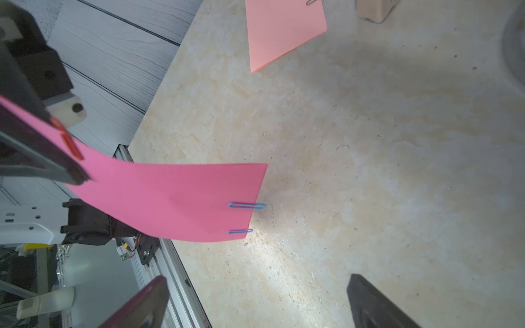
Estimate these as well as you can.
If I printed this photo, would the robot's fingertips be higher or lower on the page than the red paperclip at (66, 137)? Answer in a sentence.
The robot's fingertips are lower in the photo.

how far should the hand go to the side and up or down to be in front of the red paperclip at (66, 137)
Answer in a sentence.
Move 8.3 centimetres left and 6.6 centimetres up.

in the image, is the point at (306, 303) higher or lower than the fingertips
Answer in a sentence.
In the image, the point at (306, 303) appears lower than the fingertips.

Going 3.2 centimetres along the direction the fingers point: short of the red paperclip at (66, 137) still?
no

